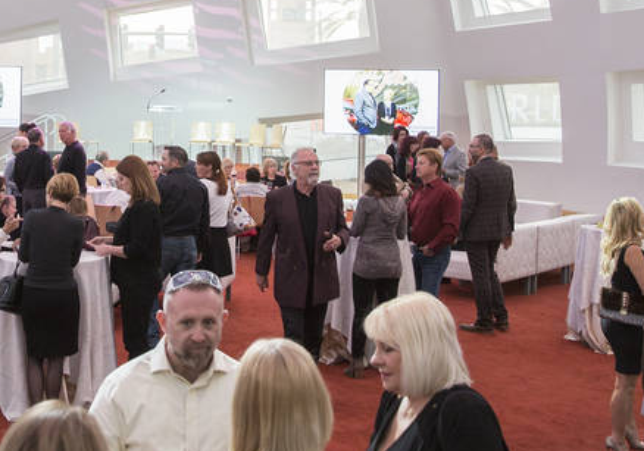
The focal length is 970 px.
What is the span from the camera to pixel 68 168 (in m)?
8.91

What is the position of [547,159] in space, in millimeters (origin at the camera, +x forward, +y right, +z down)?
(14221, 3171, -974)

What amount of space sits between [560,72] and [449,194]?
743 centimetres

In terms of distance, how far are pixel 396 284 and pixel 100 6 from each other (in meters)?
11.1

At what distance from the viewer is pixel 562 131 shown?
13.7 metres

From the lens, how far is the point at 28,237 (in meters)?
4.66

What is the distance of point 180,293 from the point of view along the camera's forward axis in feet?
7.64

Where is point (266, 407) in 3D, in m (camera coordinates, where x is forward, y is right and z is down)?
(1.82, -0.11, 0.33)

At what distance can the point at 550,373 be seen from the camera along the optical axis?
655 cm

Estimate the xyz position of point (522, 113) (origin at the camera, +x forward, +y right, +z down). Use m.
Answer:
(14.78, 2.96, -1.69)

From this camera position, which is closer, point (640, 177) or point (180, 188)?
point (180, 188)

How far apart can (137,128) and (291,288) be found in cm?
1050

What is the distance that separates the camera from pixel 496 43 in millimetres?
14036

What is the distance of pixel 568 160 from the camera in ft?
44.7

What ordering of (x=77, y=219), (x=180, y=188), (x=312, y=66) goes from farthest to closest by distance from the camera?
1. (x=312, y=66)
2. (x=180, y=188)
3. (x=77, y=219)

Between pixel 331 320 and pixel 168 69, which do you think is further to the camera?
pixel 168 69

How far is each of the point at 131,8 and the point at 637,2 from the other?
26.3ft

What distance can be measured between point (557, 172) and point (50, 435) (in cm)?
1294

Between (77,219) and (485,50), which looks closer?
(77,219)

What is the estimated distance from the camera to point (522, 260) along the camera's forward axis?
898 cm

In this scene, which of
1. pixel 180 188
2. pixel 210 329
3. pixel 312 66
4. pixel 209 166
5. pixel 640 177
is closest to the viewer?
pixel 210 329

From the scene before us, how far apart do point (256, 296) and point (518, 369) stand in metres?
2.90

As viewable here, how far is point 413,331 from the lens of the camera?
2.24m
